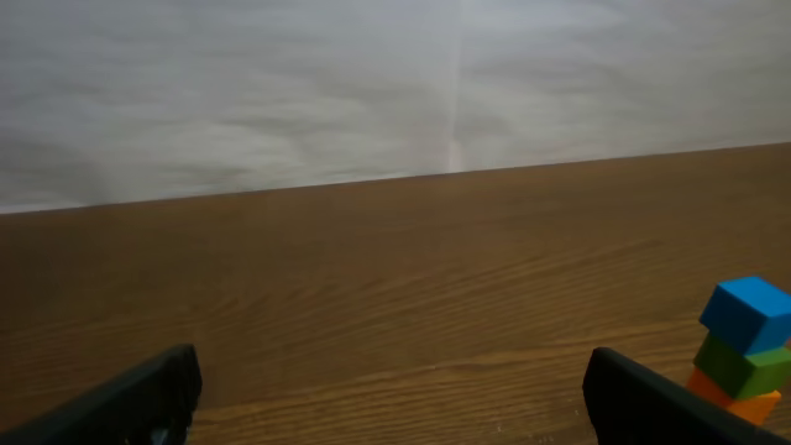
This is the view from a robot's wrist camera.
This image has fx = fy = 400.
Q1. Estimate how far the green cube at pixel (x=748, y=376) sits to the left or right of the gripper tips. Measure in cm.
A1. My estimate is 18.2 centimeters right.

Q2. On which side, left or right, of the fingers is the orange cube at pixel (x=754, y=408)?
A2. For the orange cube at pixel (x=754, y=408), it's right.

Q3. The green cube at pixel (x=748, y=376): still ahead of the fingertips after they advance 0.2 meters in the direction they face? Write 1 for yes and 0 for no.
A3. 0

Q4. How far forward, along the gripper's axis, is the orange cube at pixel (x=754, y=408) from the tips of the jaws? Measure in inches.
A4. About 3.7 inches.

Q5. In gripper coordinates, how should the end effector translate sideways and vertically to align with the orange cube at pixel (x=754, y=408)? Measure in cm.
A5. It's 19.7 centimeters right and 11.5 centimeters down in the gripper's frame.

